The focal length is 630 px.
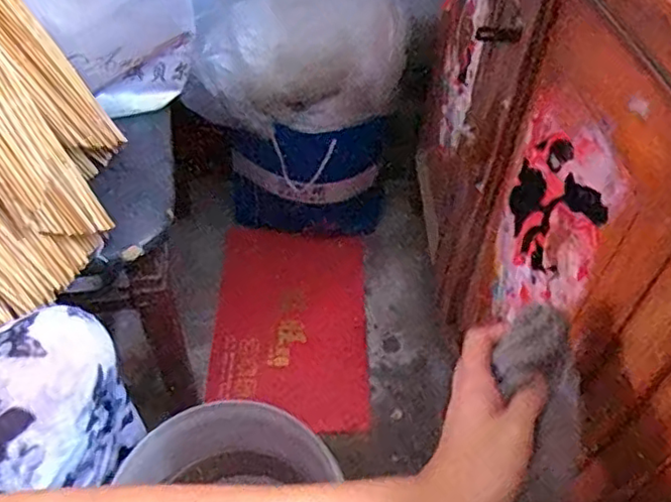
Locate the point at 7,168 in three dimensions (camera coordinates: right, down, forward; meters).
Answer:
(-0.294, -0.075, 0.573)

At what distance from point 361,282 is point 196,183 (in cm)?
34.9

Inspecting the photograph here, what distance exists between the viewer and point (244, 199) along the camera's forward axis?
1.012 meters

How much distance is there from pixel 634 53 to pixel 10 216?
1.756 feet

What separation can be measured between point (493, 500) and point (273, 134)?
0.671 metres

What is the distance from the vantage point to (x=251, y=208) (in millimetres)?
1029

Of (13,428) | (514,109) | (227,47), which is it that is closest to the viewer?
(13,428)

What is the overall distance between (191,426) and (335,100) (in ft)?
1.608

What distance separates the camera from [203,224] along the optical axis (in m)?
0.999

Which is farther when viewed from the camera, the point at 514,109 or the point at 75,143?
the point at 75,143

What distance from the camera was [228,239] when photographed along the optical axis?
1.046m

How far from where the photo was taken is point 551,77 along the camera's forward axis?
537 millimetres

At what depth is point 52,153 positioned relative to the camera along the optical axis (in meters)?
0.598

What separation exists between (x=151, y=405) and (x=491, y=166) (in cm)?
67.7

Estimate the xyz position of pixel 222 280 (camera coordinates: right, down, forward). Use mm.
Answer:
(-186, 48, 1055)

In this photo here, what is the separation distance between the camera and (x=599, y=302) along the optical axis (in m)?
0.495

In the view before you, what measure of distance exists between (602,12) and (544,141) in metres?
0.131

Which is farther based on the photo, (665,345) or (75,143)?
(75,143)

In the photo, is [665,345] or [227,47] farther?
[227,47]

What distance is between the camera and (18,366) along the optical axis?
0.475 meters

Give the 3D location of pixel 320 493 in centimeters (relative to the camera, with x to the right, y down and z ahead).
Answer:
(-0.9, 14.4, 38.7)

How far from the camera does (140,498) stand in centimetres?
37.0

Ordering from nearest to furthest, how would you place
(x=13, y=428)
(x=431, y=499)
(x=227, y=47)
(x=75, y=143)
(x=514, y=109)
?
(x=431, y=499)
(x=13, y=428)
(x=514, y=109)
(x=75, y=143)
(x=227, y=47)
